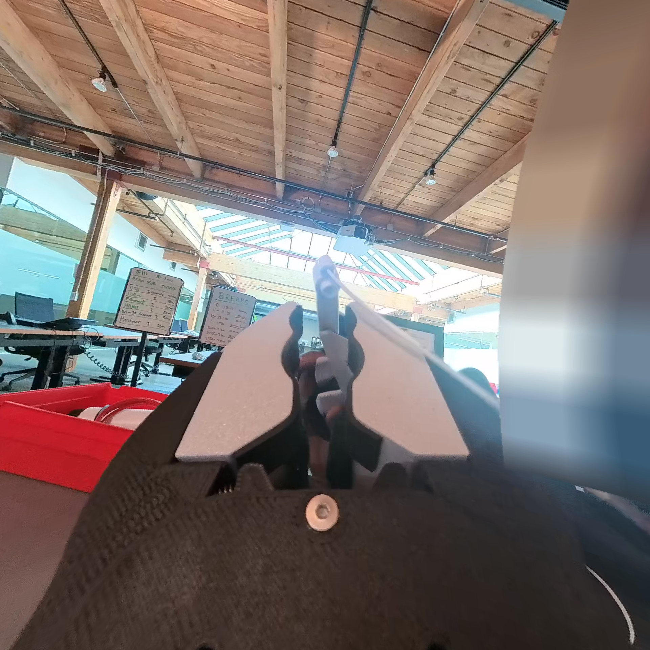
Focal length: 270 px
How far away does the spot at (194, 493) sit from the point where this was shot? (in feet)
0.2 ft
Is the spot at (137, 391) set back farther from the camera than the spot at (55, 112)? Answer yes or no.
No
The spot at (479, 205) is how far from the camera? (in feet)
12.9 ft
